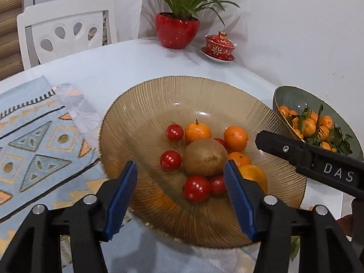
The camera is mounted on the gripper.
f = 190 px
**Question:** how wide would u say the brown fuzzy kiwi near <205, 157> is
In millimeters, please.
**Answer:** 57 millimeters

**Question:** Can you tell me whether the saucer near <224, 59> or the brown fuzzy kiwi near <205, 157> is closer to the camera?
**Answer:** the brown fuzzy kiwi

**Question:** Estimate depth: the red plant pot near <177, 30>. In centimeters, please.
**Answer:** 55.1 centimeters

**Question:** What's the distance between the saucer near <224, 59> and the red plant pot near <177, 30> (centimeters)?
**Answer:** 17.9 centimeters

